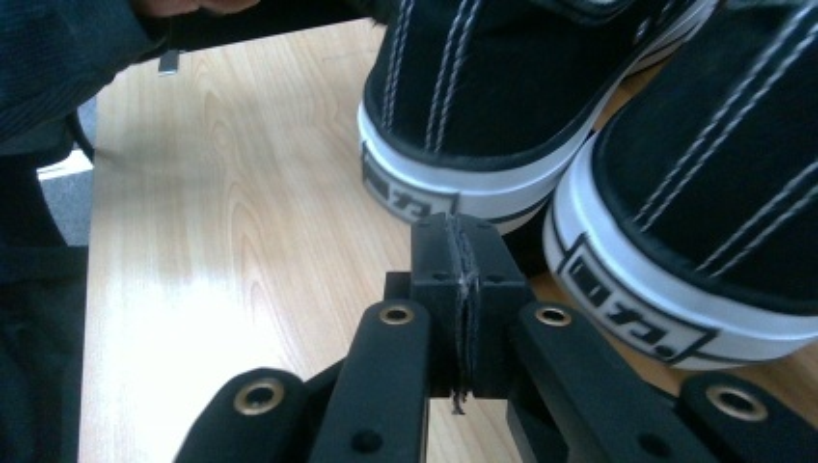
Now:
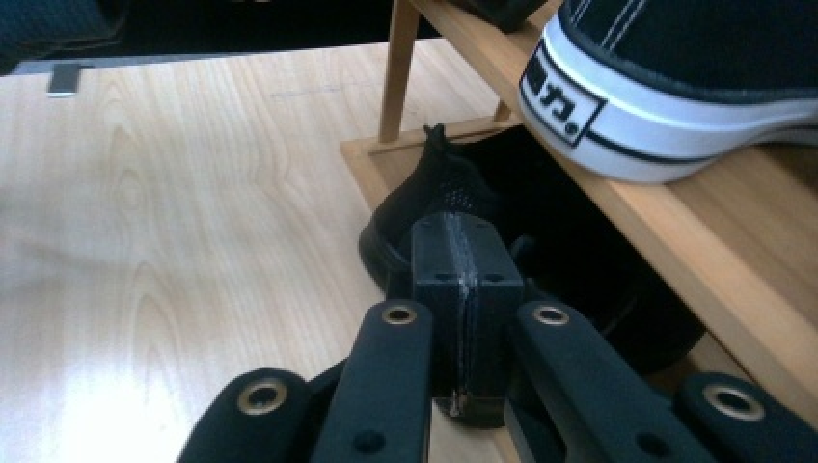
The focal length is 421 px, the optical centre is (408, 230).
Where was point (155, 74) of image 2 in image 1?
[231, 52]
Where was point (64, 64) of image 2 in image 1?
[168, 53]
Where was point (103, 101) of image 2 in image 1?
[196, 74]
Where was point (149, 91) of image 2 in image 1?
[228, 64]
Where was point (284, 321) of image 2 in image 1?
[338, 218]
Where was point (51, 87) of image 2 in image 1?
[159, 69]
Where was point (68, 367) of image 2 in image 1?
[191, 249]
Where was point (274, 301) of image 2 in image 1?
[330, 206]
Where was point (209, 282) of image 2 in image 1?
[282, 194]
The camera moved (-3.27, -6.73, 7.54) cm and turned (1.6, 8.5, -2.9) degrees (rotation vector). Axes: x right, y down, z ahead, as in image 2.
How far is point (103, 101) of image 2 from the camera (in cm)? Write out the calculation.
In image 1: (196, 74)
Lens distortion: small
Without the rotation = (196, 74) rotated by (-1.6, -8.5, 2.9) degrees = (123, 61)
Shift in y = 61 - 101 = -40 px
Pixels from centre = 61 - 230 = -169 px
Depth = (focal length × move down - pixels from centre × move ahead) / shift = (421 × (-6.73) - (-169) × 7.54) / (-40) = (-2833.33 - (-1274.26)) / (-40) = -1559.07 / (-40) = 39.0 cm
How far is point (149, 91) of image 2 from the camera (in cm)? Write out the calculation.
In image 1: (228, 64)
Lens distortion: small
Without the rotation = (228, 64) rotated by (-1.6, -8.5, 2.9) degrees = (160, 54)
Shift in y = 54 - 91 = -37 px
Pixels from centre = 54 - 230 = -176 px
Depth = (focal length × move down - pixels from centre × move ahead) / shift = (421 × (-6.73) - (-176) × 7.54) / (-37) = (-2833.33 - (-1327.04)) / (-37) = -1506.29 / (-37) = 40.7 cm
